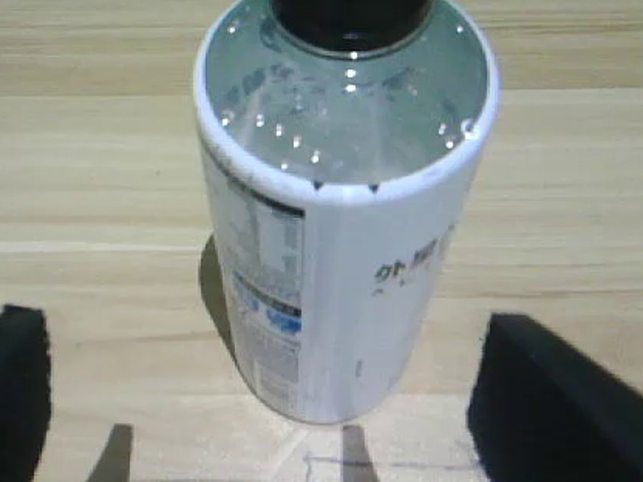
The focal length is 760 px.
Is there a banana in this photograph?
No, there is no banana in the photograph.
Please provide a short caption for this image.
White bottle on a wood-grain surface
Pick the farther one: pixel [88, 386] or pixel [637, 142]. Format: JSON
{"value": "pixel [637, 142]"}
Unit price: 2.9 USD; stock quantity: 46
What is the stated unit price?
The stated unit price is 2.9 USD.
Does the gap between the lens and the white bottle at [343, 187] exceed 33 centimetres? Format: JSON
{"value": false}
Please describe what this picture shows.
A white cylindrical bottle with a black top stands on a light wood-grain surface, with dark gripper parts visible at the lower edges of the view.
